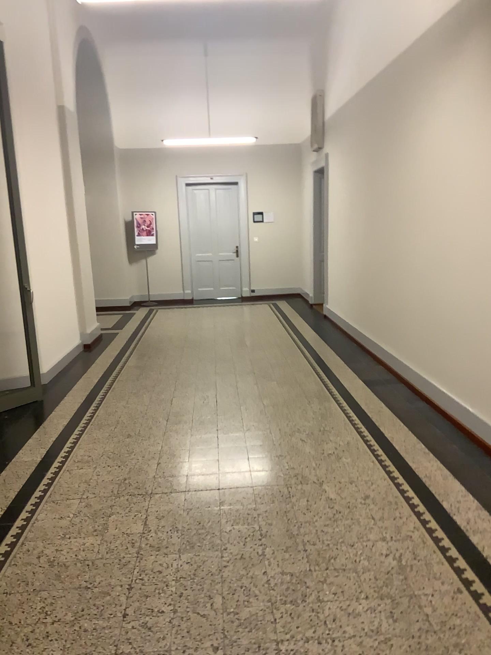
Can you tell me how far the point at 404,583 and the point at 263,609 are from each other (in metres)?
0.62

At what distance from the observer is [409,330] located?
4.80 meters

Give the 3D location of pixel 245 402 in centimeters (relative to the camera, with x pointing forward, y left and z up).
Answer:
(468, -1, -70)

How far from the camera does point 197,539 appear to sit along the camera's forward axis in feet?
8.80

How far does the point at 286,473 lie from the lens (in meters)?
3.37

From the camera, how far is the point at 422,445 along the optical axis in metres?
3.65

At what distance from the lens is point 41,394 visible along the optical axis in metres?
4.95

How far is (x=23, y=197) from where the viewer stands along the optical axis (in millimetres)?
4672

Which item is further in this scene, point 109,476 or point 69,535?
point 109,476

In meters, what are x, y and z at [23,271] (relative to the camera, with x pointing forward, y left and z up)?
(4.76, 1.94, 0.43)

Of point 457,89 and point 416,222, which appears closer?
point 457,89

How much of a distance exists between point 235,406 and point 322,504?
168cm

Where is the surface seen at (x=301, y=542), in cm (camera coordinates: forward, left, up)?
(263, -28, -108)

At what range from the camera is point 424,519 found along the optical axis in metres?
2.78

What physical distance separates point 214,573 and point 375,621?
72 cm

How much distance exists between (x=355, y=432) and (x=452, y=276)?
1.37 metres

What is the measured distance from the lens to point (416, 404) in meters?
4.40

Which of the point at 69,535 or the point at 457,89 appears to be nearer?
the point at 69,535

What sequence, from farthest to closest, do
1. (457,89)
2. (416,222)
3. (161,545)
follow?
(416,222) > (457,89) > (161,545)

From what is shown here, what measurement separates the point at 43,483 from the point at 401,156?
3973 mm

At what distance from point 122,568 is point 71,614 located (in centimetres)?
32

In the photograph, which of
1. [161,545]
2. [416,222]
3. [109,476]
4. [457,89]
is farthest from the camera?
[416,222]

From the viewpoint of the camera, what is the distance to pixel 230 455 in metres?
3.65
